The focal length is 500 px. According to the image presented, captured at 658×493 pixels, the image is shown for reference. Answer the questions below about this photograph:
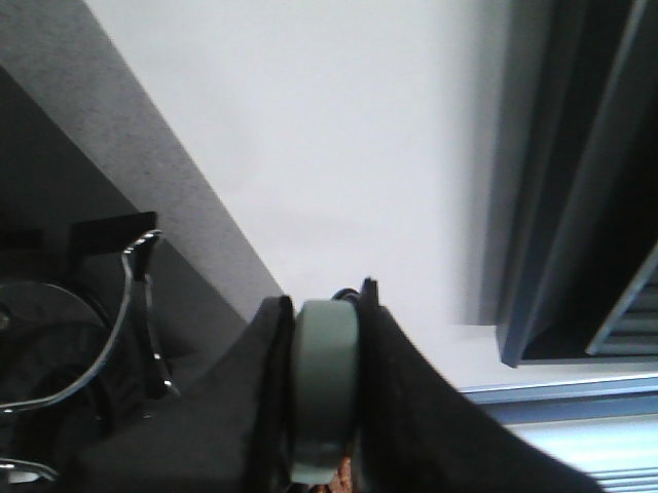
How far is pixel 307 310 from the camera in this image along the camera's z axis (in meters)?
0.112

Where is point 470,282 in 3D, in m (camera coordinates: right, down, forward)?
(0.196, 0.083, 0.705)

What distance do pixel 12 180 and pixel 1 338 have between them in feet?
0.265

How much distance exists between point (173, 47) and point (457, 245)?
0.400m

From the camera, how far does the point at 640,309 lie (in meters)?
0.628

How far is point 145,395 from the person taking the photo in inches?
10.32

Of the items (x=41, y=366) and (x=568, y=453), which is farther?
(x=568, y=453)

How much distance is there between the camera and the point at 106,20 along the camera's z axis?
36.1 cm

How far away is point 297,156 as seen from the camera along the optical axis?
0.483 metres

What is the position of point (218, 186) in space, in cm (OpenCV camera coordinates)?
(-11.6, -3.9, 52.5)

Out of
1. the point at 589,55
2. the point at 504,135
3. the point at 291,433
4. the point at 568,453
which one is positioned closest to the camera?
the point at 291,433

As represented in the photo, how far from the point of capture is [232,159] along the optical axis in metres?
0.489

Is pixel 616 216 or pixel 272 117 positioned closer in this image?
pixel 272 117

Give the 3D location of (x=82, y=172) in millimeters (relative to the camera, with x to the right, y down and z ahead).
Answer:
(-153, -32, 315)

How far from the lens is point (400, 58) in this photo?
0.383 m

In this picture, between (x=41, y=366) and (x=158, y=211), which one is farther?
(x=158, y=211)

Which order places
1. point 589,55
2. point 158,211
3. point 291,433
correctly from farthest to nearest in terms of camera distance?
point 158,211
point 589,55
point 291,433

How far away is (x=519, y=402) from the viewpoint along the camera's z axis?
42.68 inches

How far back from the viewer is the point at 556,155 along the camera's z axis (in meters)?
0.394

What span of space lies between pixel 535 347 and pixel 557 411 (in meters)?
0.392

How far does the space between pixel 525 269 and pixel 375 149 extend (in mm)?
221

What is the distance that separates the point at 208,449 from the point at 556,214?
1.474 ft

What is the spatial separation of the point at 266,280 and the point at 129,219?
1.358 ft
